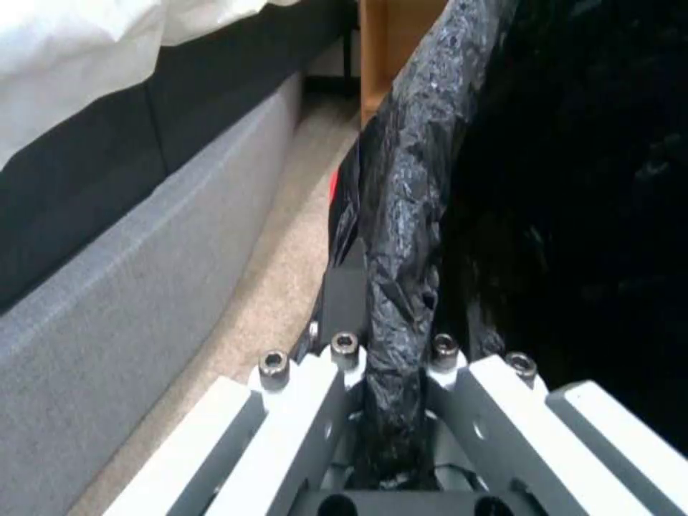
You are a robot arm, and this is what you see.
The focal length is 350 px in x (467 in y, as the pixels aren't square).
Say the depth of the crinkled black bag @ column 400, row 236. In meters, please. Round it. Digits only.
0.10
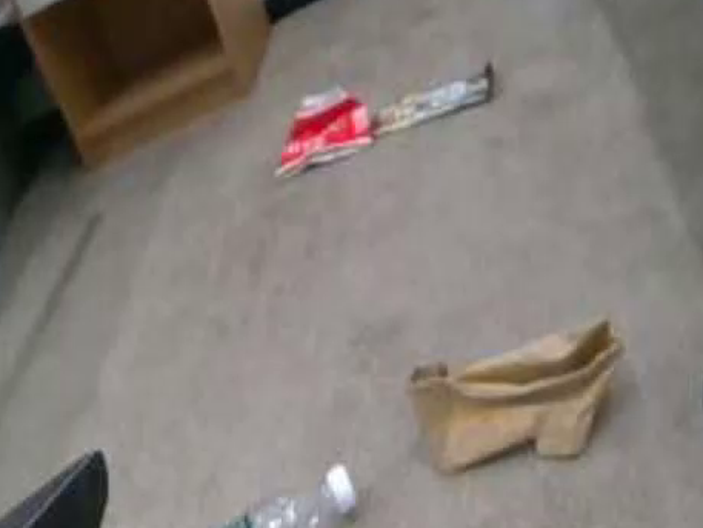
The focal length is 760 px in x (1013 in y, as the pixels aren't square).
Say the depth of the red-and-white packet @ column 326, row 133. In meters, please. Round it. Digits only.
1.21
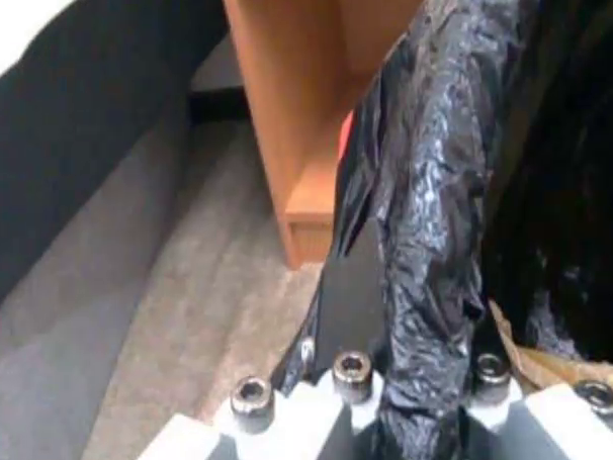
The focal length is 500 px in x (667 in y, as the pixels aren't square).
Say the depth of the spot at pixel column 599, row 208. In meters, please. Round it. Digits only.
0.20
